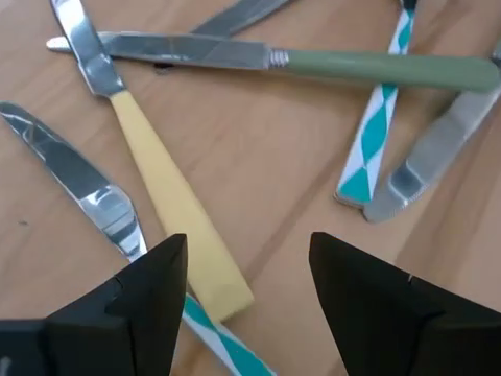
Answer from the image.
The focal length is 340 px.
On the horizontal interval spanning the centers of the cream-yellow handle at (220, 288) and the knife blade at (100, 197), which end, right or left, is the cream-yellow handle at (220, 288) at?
right
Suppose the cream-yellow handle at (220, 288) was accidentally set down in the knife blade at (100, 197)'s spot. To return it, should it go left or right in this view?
right
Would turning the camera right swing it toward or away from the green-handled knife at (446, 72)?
toward
